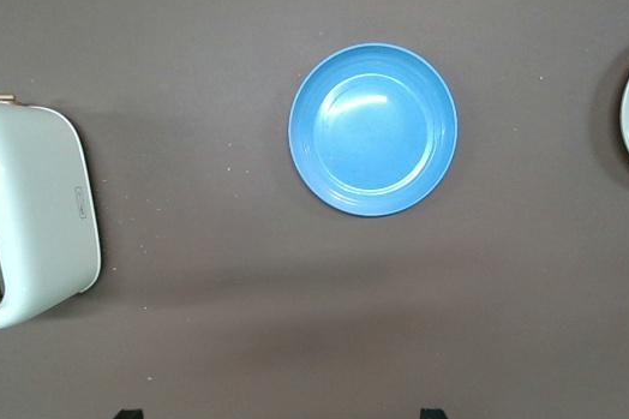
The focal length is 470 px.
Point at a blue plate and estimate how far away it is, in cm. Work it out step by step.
Position in the image: (372, 123)
Edges: (312, 190), (434, 68)
Size in pixels = √((434 - 312)² + (190 - 68)²) = 173 px
Real size ≈ 19.8 cm
Distance = focal length × real size / size in pixels = 470 × 19.8 / 173 = 53.8 cm
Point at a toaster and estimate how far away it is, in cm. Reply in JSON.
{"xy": [19, 153], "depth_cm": 44.2}
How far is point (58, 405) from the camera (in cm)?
63.8
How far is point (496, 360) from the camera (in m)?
0.62
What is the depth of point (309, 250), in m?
0.60
